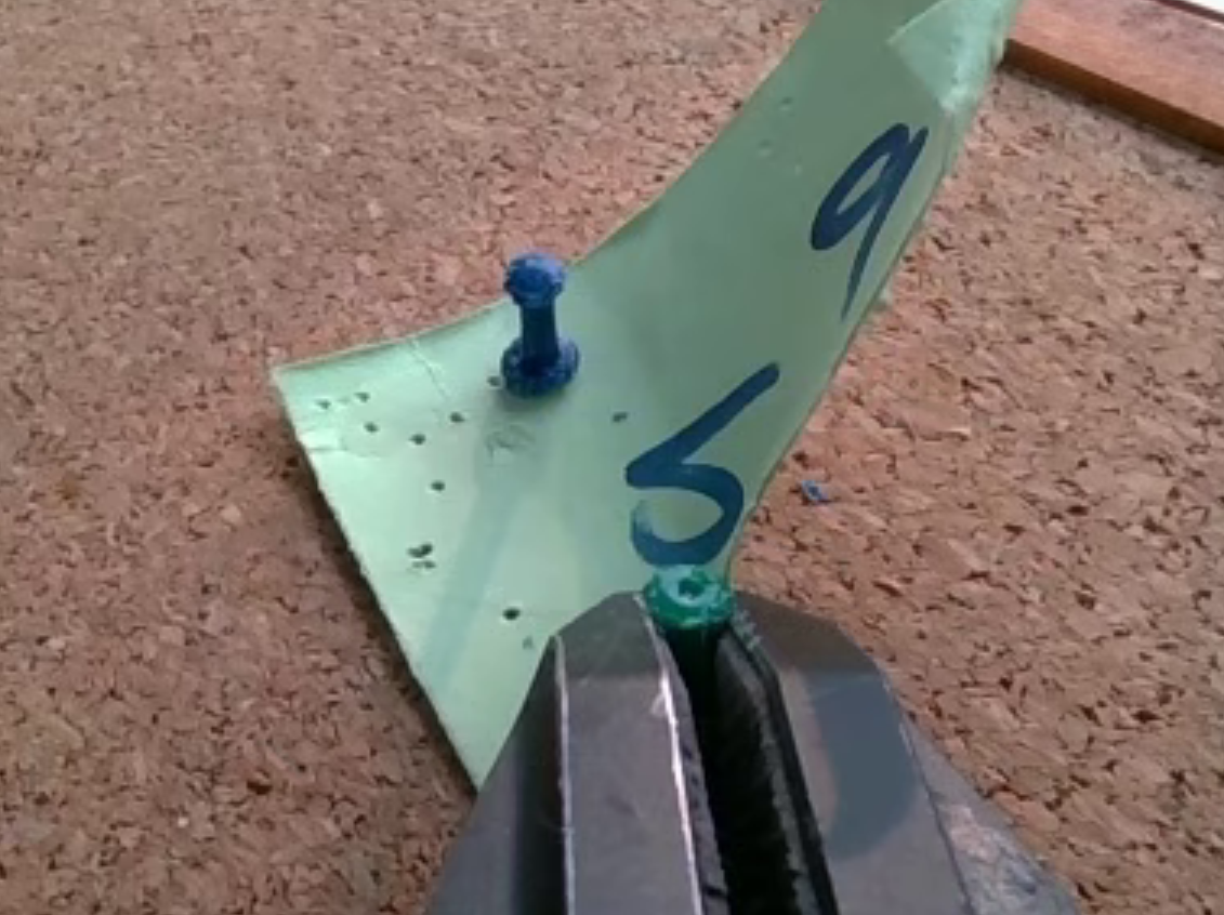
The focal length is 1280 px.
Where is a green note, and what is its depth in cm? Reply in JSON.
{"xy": [495, 511], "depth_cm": 11.5}
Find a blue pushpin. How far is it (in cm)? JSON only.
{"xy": [540, 365], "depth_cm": 12.2}
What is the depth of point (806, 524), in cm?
11.3
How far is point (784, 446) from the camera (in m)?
0.111
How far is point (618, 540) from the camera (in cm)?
11.3
